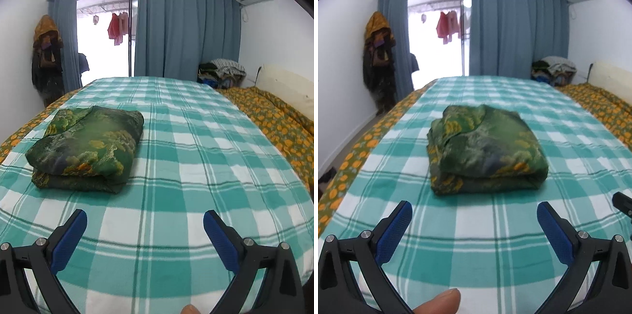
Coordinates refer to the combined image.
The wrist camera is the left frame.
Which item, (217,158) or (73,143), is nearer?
(73,143)

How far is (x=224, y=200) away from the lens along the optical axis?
1.075 feet

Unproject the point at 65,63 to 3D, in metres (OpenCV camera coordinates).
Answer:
(-1.416, -1.551, 1.708)

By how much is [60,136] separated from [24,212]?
0.22 metres

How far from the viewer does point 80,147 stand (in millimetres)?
310

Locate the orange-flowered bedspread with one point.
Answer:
(291,135)

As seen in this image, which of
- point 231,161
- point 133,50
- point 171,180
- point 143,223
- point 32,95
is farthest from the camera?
point 133,50

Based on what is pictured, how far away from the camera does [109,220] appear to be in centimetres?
26.5

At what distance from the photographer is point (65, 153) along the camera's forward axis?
0.29m

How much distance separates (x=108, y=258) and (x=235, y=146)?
57.3 centimetres

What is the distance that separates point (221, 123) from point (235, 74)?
1.76 metres

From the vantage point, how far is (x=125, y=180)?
1.090 feet

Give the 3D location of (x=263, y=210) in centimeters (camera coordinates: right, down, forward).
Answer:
(28.7, 13.3, 30.2)

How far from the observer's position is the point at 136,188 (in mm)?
338

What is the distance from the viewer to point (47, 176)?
287 mm

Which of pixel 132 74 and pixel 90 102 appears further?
pixel 132 74

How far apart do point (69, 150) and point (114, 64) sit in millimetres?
2947

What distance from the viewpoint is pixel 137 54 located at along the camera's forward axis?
1.87 m
